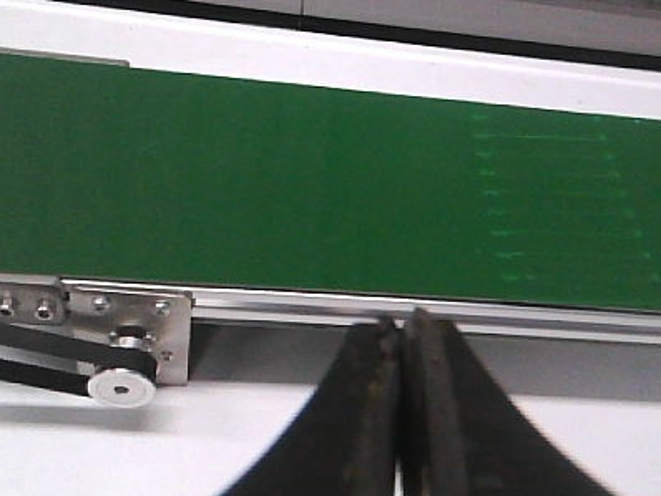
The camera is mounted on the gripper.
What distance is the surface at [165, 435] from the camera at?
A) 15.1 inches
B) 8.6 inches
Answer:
A) 15.1 inches
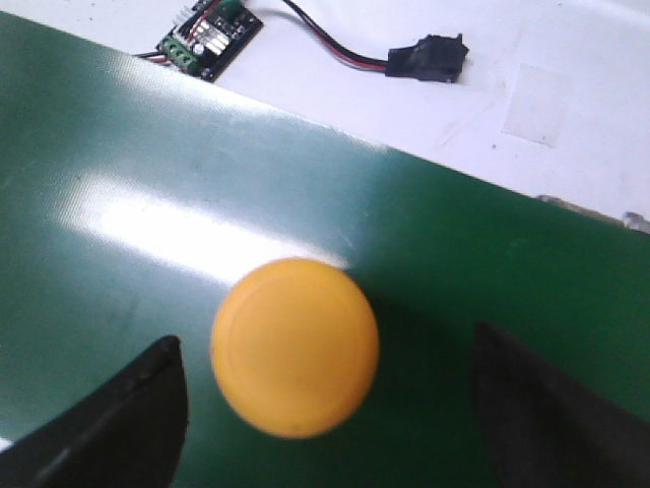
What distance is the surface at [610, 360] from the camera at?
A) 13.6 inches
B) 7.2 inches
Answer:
B) 7.2 inches
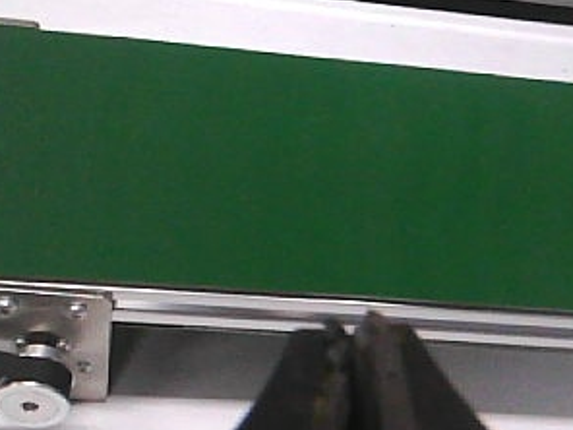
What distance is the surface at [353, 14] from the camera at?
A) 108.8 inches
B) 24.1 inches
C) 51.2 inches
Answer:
B) 24.1 inches
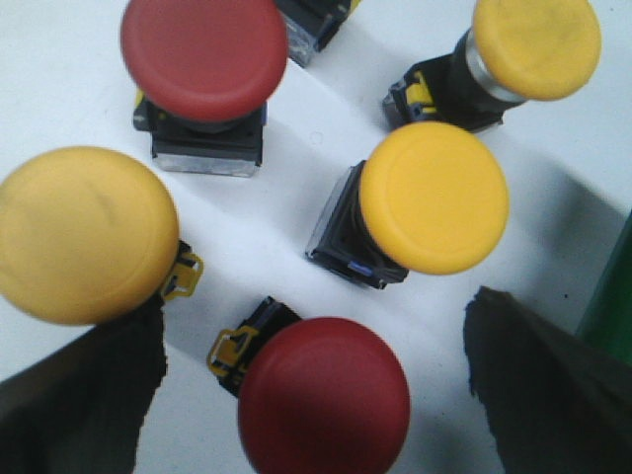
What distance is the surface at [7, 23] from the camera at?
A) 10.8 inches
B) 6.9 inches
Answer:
B) 6.9 inches
